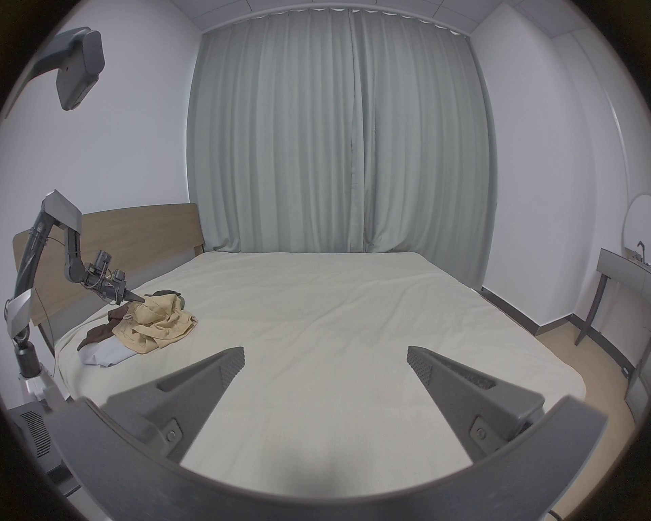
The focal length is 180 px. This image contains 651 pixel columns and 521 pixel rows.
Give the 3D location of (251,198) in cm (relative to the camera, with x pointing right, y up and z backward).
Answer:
(-62.9, 53.7, -139.1)

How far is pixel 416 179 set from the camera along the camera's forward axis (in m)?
1.214

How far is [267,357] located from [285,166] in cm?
132.6

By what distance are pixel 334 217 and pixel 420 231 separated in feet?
2.435

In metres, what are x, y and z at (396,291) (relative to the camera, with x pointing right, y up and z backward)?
(0.328, -0.141, -0.768)

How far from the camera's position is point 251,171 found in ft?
4.301

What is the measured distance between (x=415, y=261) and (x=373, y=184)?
0.676m

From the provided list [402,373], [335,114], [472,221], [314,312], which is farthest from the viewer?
[472,221]

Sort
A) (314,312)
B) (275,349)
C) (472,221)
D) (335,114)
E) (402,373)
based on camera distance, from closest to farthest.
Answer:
(402,373)
(275,349)
(314,312)
(335,114)
(472,221)

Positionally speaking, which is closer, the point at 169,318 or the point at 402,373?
the point at 402,373

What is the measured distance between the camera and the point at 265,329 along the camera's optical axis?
1.750 feet

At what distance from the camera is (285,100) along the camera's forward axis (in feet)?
3.555

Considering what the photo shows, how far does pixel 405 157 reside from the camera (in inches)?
46.79

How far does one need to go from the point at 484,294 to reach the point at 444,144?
4.766 feet

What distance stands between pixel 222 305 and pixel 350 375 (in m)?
0.578

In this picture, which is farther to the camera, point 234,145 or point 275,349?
point 234,145

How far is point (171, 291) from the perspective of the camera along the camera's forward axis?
25.95 inches

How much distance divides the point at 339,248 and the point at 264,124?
1219mm

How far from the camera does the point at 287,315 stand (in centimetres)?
61.4

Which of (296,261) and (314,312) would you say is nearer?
(314,312)

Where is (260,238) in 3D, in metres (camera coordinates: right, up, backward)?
(-0.564, 0.199, -1.473)

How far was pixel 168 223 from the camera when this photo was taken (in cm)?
105.0

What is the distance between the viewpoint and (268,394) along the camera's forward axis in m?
0.319
